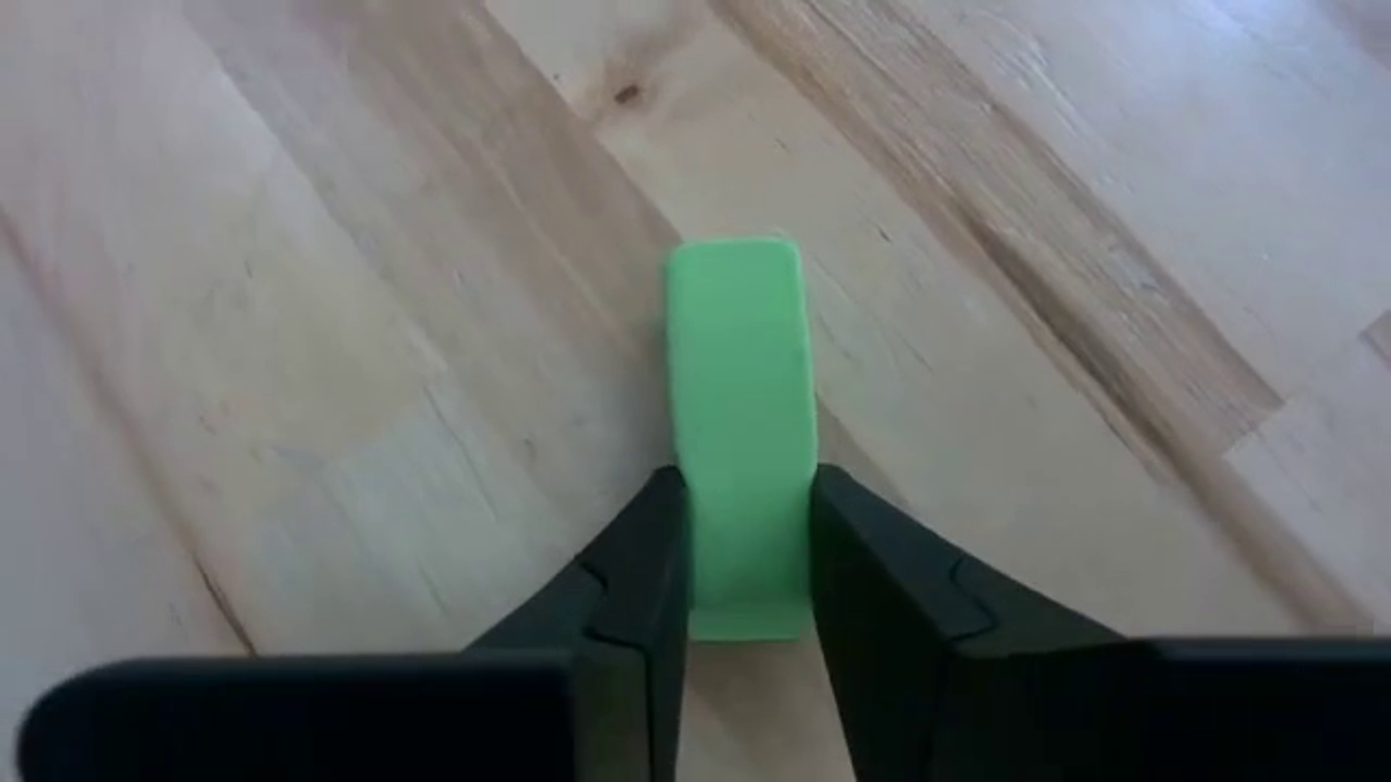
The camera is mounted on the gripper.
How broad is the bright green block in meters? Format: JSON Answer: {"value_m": 0.020}
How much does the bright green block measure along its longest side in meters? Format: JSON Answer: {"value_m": 0.058}
